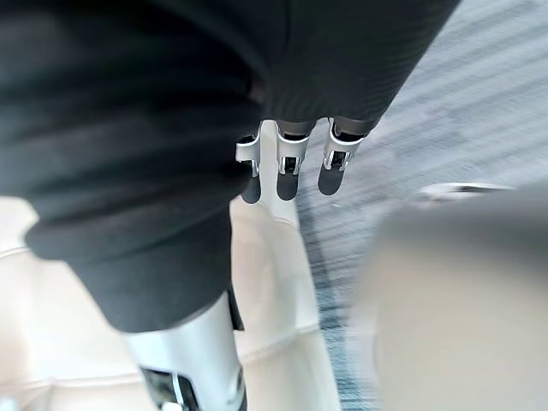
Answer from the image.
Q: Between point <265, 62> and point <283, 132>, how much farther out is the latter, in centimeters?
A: 7.9 cm
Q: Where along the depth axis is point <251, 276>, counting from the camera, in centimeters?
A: 32.1 cm
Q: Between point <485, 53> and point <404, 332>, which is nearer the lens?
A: Point <404, 332>
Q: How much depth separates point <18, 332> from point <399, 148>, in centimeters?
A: 19.2 cm
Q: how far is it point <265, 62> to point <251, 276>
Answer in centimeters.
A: 28.3 cm
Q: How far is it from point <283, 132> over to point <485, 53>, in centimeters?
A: 66.4 cm
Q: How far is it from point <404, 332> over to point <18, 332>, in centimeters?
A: 51.6 cm
